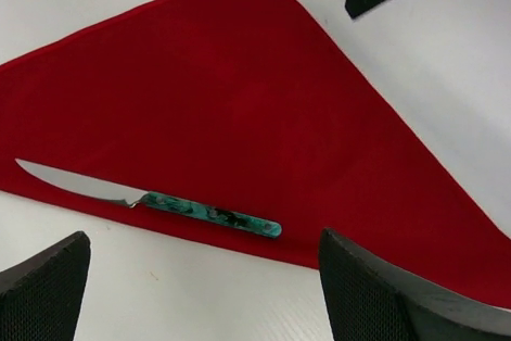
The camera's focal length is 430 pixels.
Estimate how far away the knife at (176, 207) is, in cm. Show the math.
True span ≈ 23.0 cm
Opposite edges: (25, 171), (280, 233)
Span in the image = √((280 - 25)² + (233 - 171)²) = 262 px
Distance = focal length · true span / span in the image = 430 · 23.0 / 262 = 37.7 cm
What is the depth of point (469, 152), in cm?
40.2
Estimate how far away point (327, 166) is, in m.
0.390
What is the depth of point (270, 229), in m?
0.358
